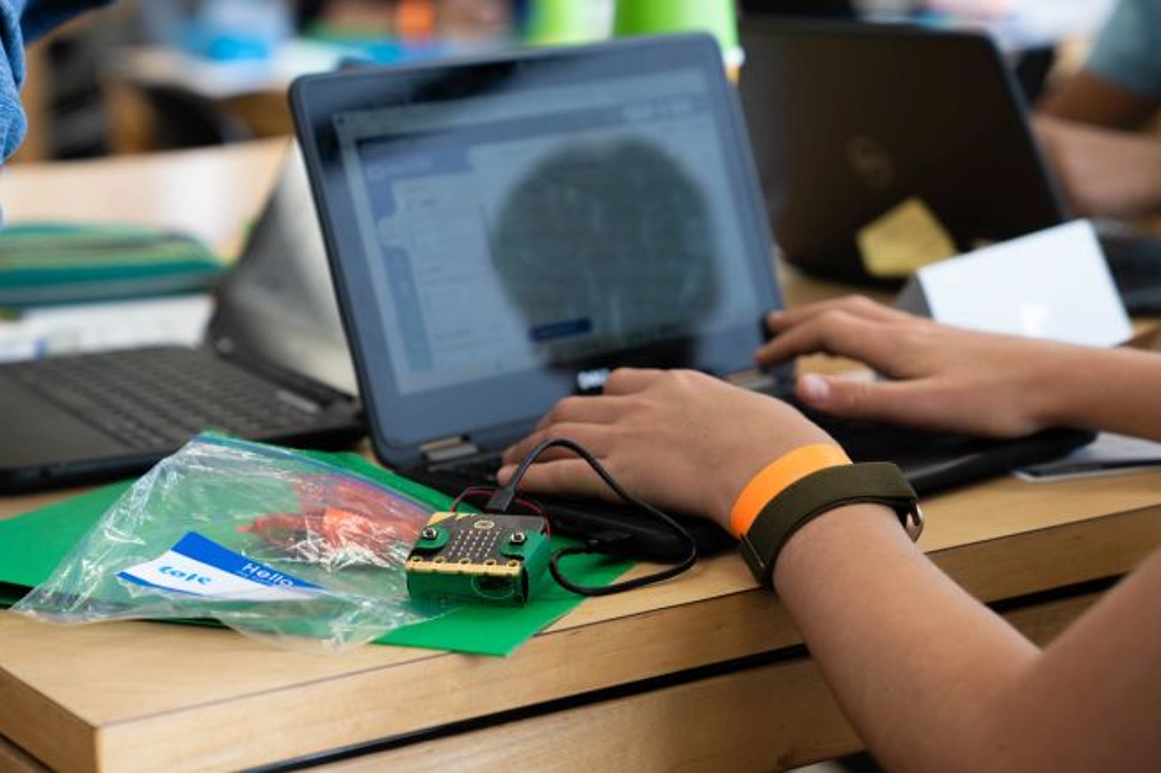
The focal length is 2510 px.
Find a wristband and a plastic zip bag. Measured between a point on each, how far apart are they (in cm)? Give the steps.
Wristband: at (824, 502), depth ≈ 103.7 cm
Plastic zip bag: at (251, 546), depth ≈ 105.4 cm
Offset in the image plane ≈ 24.0 cm
Depth offset = 105.4 - 103.7 = 1.7 cm
Distance = √(offset in the image plane² + depth offset²) = √(24.0² + 1.7²) = 24.1 cm
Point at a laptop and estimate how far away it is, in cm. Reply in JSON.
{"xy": [553, 249], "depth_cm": 125.0}
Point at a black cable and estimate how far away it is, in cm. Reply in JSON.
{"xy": [592, 542], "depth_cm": 107.3}
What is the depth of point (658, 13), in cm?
170.7
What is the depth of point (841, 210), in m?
1.61
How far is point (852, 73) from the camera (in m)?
1.55
